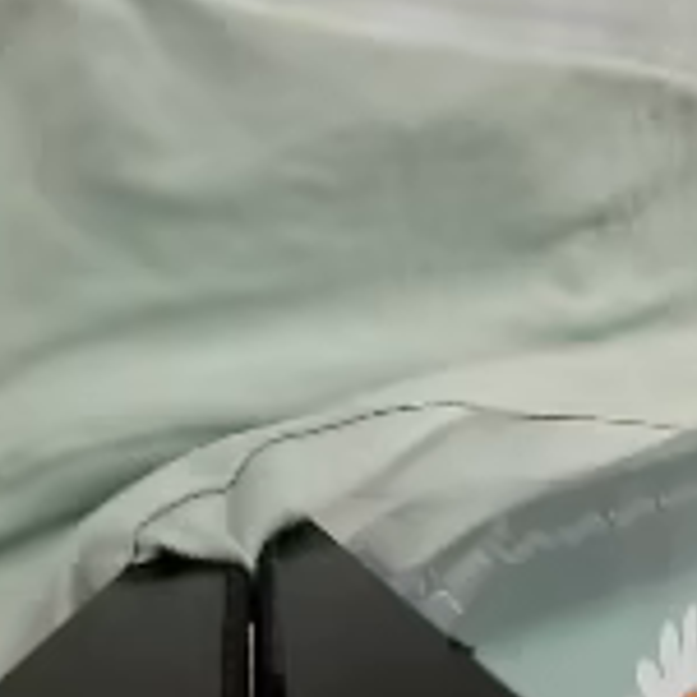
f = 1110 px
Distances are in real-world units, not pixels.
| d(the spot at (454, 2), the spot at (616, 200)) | 11.6 cm |
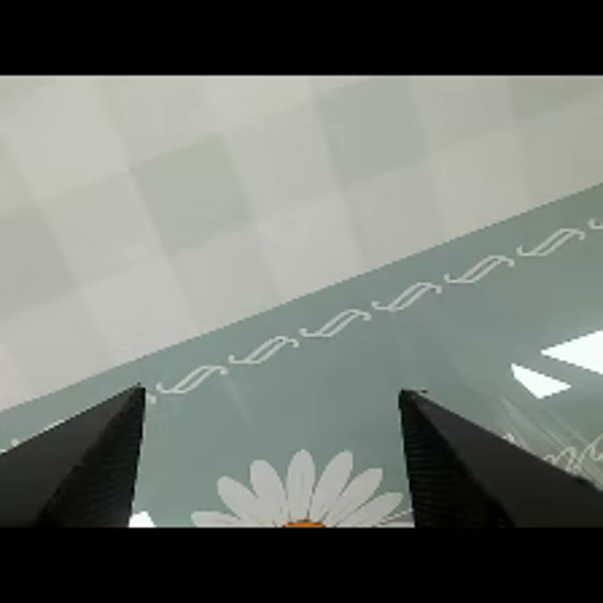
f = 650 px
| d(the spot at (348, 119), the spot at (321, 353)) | 10.4 cm |
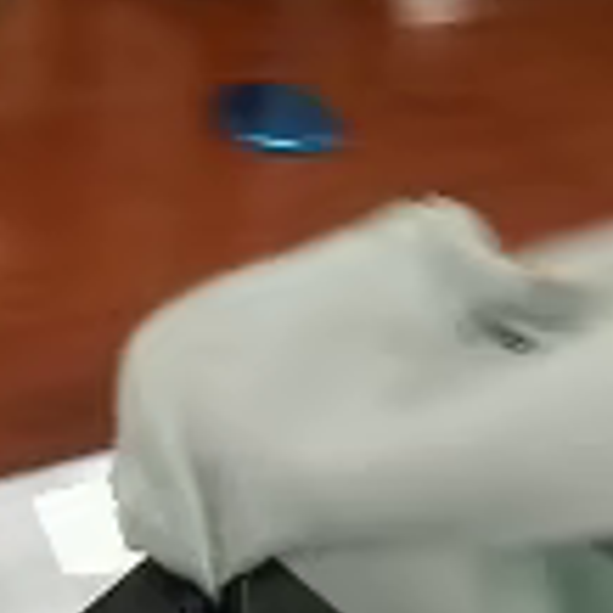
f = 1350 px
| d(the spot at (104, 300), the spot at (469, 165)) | 40.6 cm |
